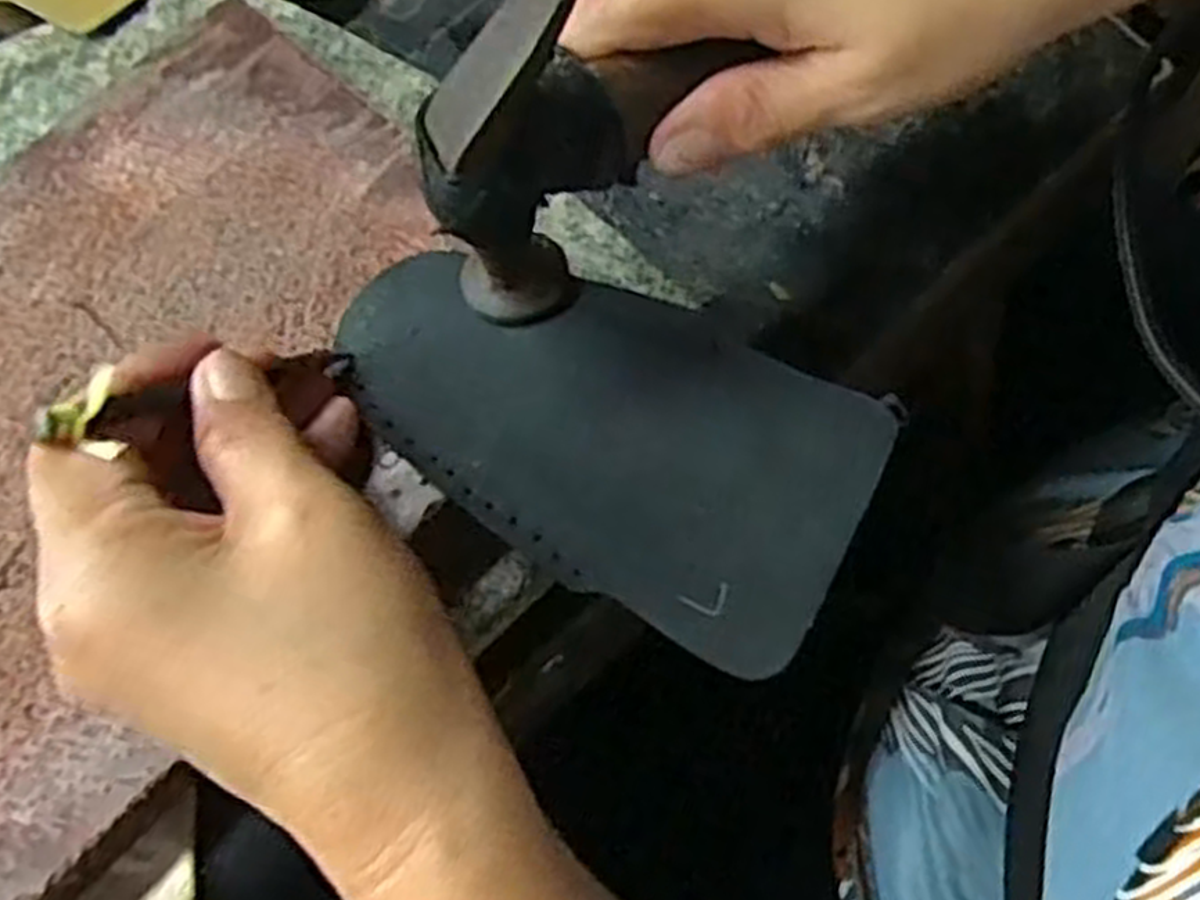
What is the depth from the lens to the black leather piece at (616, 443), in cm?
29.0
